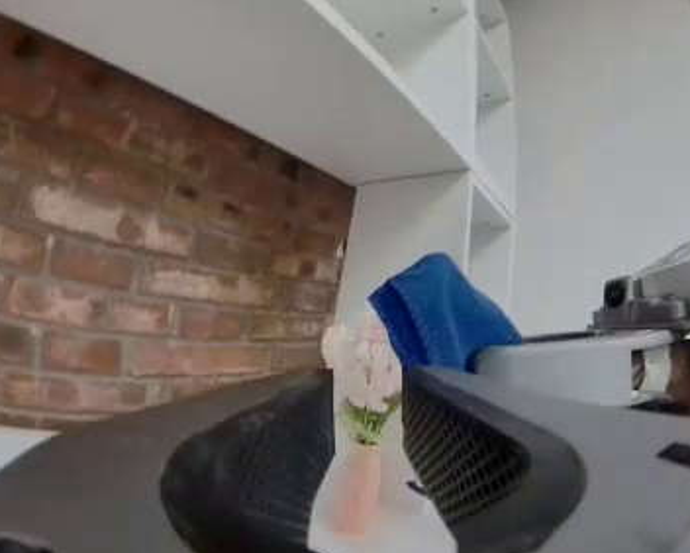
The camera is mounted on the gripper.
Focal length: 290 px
[request] At which pixel can you see the cloth, and how far away, in cm? Write 'null' for anything that's not in the picture.
[reply] (434, 306), 13.1 cm
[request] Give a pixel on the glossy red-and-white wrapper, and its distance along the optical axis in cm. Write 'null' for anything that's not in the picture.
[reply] null
[request] Give a pixel on the flowers, and its distance along the optical axis in cm. Write 'null' for anything that's not in the picture.
[reply] (361, 393), 25.8 cm
